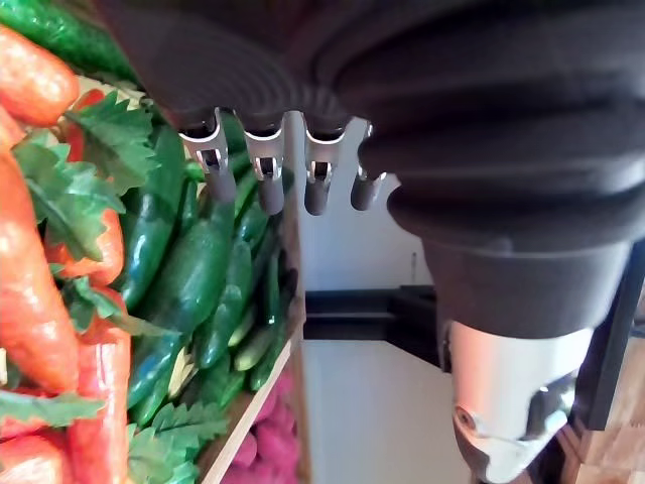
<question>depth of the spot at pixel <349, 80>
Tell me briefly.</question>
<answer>6.1 cm or so.</answer>
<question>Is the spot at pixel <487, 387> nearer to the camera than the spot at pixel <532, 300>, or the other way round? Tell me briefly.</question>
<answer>The spot at pixel <532, 300>, it seems.</answer>
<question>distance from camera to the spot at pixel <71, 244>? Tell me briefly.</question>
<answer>That's 15.1 cm.</answer>
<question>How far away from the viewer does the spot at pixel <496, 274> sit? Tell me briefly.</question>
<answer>The camera is 6.6 cm from the spot at pixel <496, 274>.</answer>
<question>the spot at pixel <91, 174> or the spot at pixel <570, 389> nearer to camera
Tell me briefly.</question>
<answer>The spot at pixel <570, 389> is in front.</answer>
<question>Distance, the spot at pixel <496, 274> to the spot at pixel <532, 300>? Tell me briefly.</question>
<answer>Around 1.1 cm, point to point.</answer>
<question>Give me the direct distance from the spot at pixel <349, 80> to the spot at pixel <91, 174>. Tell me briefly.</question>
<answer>I'd say 15.9 cm.</answer>
